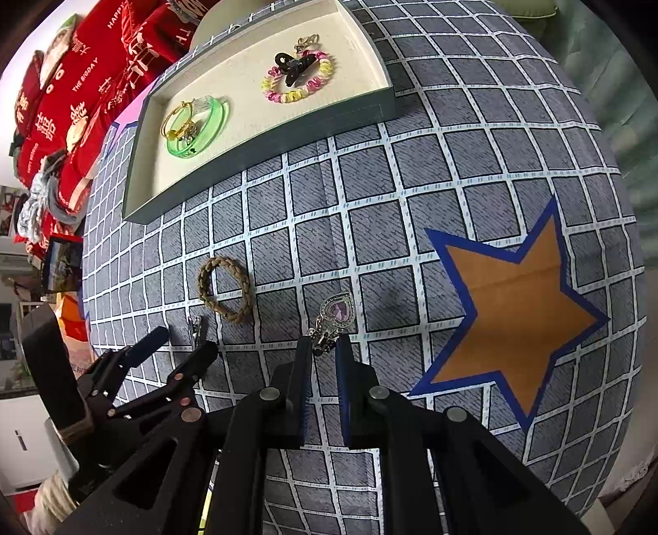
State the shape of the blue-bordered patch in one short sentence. It is shaped like a five-pointed star.
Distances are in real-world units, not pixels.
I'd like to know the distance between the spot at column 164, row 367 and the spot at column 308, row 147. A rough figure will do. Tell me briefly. It's about 10 in.
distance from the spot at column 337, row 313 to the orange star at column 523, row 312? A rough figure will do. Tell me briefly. That's roughly 5 in.
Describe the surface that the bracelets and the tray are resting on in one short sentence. They are on a table covered with a dark grey cloth that has a pale grid pattern.
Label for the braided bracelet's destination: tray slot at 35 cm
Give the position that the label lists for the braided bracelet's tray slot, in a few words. 35 cm
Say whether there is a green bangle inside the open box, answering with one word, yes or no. Yes
